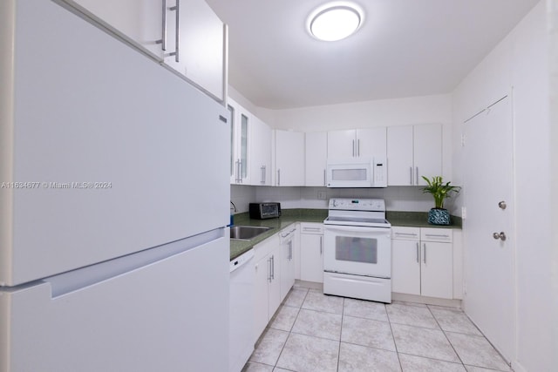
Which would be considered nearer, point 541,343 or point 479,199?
point 541,343

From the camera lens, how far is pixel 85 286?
50 cm

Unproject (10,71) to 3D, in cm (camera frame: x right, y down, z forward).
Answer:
(-45, -19, 38)

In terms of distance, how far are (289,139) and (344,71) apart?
1.10 metres

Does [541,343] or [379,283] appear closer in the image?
[541,343]

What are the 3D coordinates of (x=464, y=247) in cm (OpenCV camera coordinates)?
(189, 63, 233)

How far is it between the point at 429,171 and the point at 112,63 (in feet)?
10.00

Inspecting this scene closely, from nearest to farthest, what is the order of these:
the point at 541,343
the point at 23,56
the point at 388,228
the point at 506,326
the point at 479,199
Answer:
the point at 23,56
the point at 541,343
the point at 506,326
the point at 479,199
the point at 388,228

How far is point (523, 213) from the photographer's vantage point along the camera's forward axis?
150cm

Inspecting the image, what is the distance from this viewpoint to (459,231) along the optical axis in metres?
2.38

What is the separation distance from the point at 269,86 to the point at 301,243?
1919 millimetres

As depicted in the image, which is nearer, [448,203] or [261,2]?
[261,2]

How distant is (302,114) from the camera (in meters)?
3.35

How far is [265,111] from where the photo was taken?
11.1 feet

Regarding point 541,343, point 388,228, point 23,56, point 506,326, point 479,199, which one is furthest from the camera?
point 388,228

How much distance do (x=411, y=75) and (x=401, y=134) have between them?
0.67 metres

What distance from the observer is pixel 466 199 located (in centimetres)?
230

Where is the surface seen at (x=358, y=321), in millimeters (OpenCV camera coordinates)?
(752, 1274, 2150)

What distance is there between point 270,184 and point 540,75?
7.82 feet

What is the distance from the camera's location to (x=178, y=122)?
76 cm

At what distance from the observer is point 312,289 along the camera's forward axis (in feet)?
9.35

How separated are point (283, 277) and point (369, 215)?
1361 millimetres

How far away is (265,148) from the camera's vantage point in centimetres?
279
